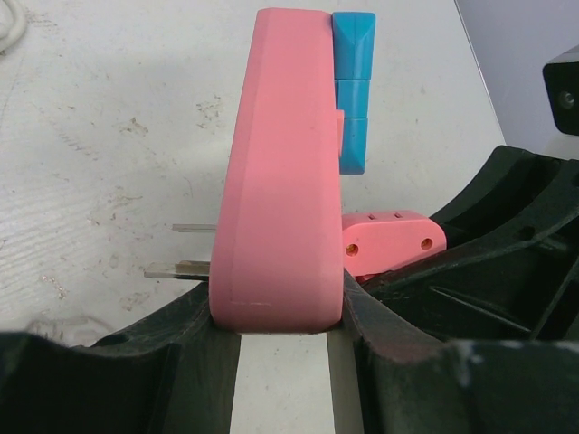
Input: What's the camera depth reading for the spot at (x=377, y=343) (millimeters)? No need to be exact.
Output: approx. 71 mm
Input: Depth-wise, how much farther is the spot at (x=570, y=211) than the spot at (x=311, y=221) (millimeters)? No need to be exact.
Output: approx. 58 mm
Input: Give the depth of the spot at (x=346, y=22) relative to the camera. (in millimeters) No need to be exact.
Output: approx. 145 mm
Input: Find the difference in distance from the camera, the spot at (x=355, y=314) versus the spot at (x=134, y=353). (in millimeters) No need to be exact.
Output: approx. 32 mm
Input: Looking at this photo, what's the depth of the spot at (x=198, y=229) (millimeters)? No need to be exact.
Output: approx. 319 mm
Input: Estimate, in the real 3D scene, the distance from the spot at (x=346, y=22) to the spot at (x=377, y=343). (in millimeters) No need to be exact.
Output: approx. 121 mm
